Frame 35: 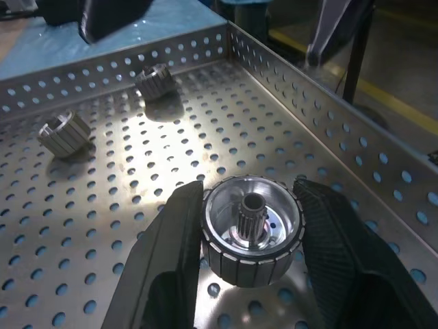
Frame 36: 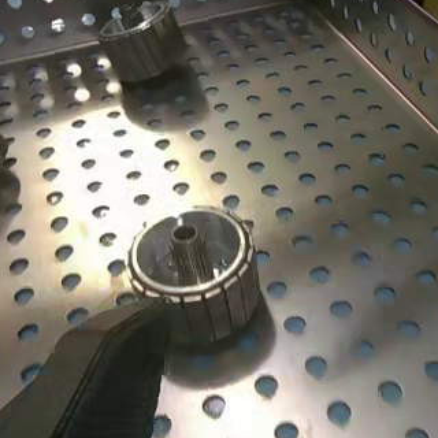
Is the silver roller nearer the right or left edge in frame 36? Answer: left
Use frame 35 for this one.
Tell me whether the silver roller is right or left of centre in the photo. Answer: left
